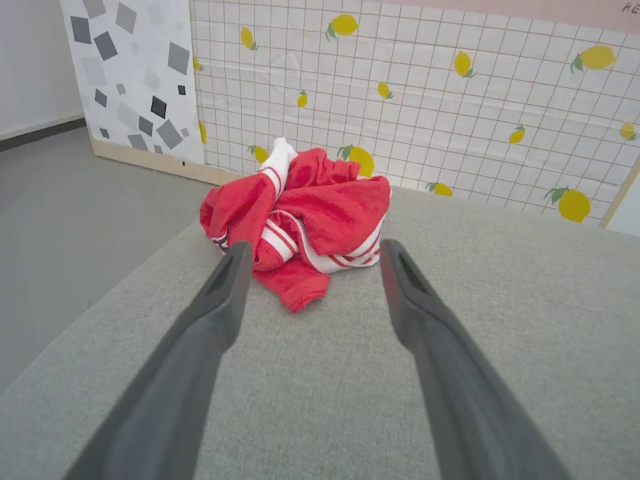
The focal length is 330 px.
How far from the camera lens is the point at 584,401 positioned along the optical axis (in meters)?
0.223

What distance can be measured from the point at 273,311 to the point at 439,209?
0.901 ft

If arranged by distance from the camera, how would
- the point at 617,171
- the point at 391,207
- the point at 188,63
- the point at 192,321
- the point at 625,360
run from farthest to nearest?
the point at 188,63 → the point at 617,171 → the point at 391,207 → the point at 625,360 → the point at 192,321

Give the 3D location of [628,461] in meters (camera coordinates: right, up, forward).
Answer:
(0.185, -0.133, 0.195)

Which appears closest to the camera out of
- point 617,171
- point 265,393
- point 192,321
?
point 192,321

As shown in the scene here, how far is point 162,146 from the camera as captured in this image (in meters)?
1.208

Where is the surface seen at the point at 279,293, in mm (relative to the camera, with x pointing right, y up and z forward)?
(-35, -44, 274)

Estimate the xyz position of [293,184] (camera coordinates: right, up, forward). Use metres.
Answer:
(-0.026, 0.056, 0.318)

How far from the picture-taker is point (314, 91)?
931 millimetres

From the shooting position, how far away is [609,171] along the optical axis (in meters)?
0.828

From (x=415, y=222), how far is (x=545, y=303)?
0.503 ft

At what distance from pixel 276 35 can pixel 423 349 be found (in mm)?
1012

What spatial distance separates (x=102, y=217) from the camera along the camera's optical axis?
1.023m

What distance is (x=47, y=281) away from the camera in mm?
779

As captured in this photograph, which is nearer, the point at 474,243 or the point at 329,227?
the point at 329,227

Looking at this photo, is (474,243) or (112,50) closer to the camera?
(474,243)

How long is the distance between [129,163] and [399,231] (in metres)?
1.360

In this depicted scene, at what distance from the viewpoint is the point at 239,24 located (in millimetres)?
889

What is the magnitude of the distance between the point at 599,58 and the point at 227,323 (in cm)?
100.7

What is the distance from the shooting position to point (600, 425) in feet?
0.693

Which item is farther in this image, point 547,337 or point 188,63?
point 188,63

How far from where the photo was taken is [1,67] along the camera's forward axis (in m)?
1.211

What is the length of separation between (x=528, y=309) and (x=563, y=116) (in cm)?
75.0
